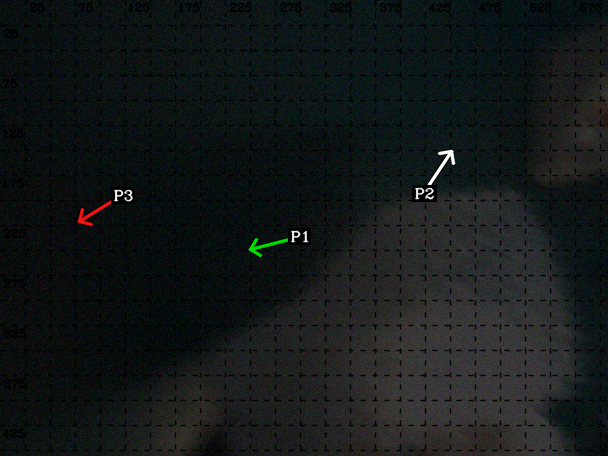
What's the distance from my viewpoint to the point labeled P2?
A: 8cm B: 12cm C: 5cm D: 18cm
D: 18cm
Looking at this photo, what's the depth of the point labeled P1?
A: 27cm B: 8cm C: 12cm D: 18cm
C: 12cm
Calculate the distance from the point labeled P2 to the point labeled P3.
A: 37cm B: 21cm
B: 21cm
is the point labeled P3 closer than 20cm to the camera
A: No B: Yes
B: Yes
